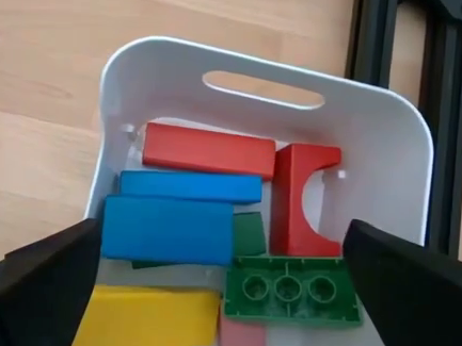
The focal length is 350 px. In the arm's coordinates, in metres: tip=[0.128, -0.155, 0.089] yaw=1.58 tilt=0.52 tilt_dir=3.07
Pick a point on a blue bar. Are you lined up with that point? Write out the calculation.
Blue bar: pixel (200, 186)
Spot straight below the gripper: (211, 228)
Offset right in the picture ≈ -0.004 m
Offset up in the picture ≈ 0.022 m
Picture right, in the arm's axes = (cos(yaw), sin(yaw)) = (cos(1.58), sin(1.58)) = (-0.009, 1.000)
Picture up, in the arm's axes = (-sin(yaw), cos(yaw)) = (-1.000, -0.009)
Move = offset right × picture right + offset up × picture up = -0.004 × (-0.009, 1.000) + 0.022 × (-1.000, -0.009) = (-0.022, -0.004) m
New position = tip + move = (0.128, -0.155) + (-0.022, -0.004) = (0.106, -0.159) m
Distance to move = √((-0.022)² + (-0.004)²) = 0.022 m
Lined up (within 0.02 m)? 0.022 ≥ 0.02, so no
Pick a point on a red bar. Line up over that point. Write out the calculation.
Red bar: pixel (181, 148)
Spot straight below the gripper: (211, 228)
Offset right in the picture ≈ -0.014 m
Offset up in the picture ≈ 0.045 m
Picture right, in the arm's axes = (cos(yaw), sin(yaw)) = (cos(1.58), sin(1.58)) = (-0.009, 1.000)
Picture up, in the arm's axes = (-sin(yaw), cos(yaw)) = (-1.000, -0.009)
Move = offset right × picture right + offset up × picture up = -0.014 × (-0.009, 1.000) + 0.045 × (-1.000, -0.009) = (-0.045, -0.014) m
New position = tip + move = (0.128, -0.155) + (-0.045, -0.014) = (0.083, -0.169) m
Distance to move = √((-0.045)² + (-0.014)²) = 0.047 m
Lined up before moving (within 0.02 m)? 0.047 ≥ 0.02, so no
